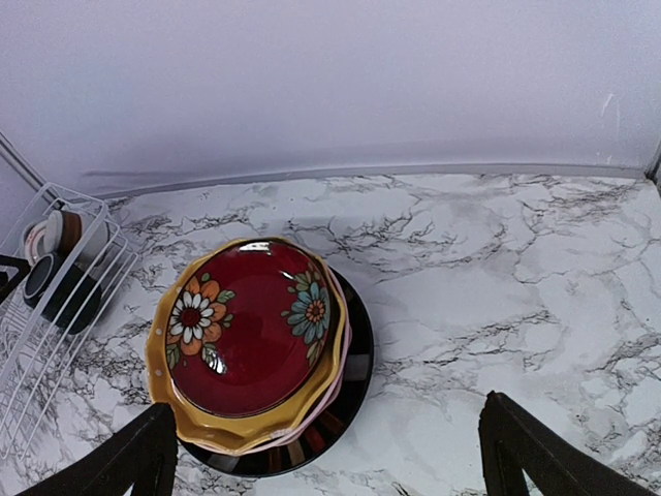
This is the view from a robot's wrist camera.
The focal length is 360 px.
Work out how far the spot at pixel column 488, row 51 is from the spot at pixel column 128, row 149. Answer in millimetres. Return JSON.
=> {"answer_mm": 551}
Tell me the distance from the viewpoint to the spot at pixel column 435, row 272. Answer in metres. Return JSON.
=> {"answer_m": 0.337}
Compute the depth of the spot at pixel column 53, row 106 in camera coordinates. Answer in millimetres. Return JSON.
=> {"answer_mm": 471}
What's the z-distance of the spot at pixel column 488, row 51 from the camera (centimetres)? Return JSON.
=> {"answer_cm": 28.9}
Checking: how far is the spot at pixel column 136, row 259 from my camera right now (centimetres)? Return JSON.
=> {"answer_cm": 48.4}
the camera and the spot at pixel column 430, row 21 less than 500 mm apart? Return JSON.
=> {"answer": true}
